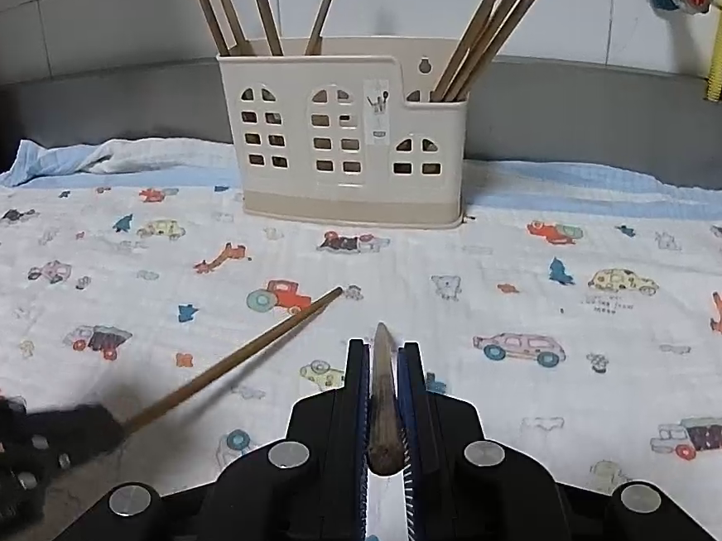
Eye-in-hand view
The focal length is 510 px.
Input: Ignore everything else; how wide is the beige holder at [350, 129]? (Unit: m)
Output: 0.188 m
